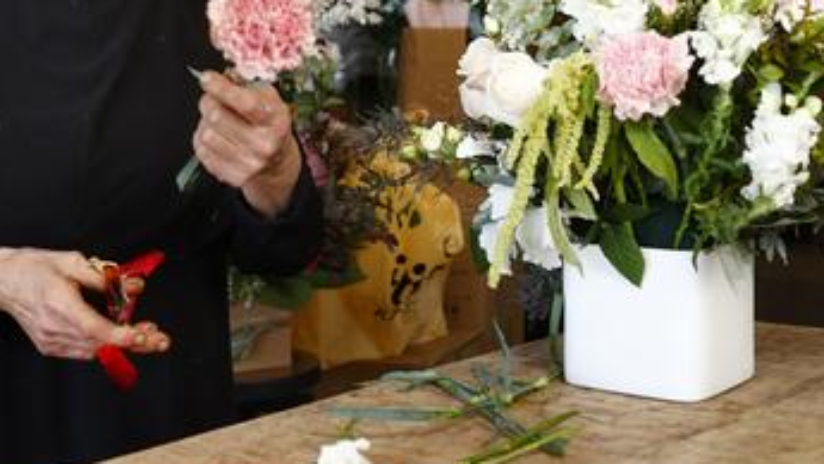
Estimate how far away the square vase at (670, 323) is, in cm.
141.4
